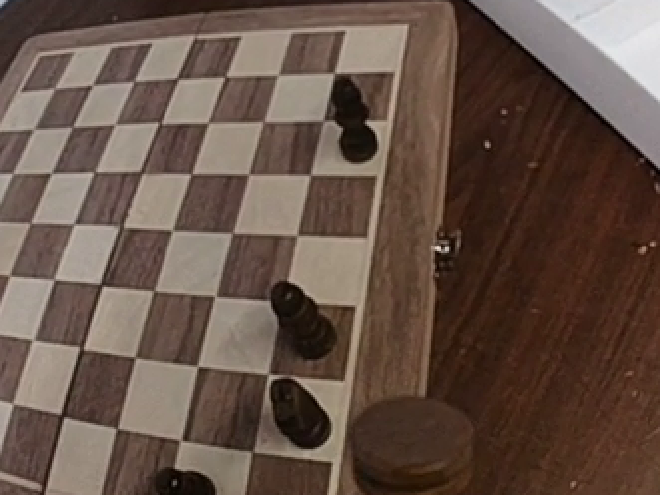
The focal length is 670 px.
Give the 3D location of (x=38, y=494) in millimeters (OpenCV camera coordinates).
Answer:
(-121, 102, 249)

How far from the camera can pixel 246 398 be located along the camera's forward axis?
250 mm

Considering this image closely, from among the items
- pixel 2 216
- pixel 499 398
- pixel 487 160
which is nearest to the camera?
pixel 499 398

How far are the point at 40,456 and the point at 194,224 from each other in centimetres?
12.2

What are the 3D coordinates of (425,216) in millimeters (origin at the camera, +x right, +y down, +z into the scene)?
(39, -13, 272)

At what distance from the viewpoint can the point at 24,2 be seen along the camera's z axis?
19.19 inches

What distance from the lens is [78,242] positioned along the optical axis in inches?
12.16

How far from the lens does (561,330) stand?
25.7cm

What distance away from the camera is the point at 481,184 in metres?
0.300

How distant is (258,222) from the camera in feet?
0.950

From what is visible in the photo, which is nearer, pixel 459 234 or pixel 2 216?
pixel 459 234

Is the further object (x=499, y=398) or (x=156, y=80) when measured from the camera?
(x=156, y=80)

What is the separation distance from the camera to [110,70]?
36.8cm

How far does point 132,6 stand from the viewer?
17.30 inches

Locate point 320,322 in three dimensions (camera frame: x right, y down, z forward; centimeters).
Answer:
(-0.4, 2.7, 24.5)

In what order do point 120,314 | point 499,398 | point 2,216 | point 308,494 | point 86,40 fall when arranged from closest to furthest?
point 308,494 → point 499,398 → point 120,314 → point 2,216 → point 86,40

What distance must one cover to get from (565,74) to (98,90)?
0.254 m

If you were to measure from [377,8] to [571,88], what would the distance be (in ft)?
0.362

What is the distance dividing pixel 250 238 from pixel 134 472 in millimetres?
108

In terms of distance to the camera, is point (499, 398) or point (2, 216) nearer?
point (499, 398)

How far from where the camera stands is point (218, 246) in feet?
0.945

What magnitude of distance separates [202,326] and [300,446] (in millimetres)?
67

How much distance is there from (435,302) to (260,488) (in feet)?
0.345
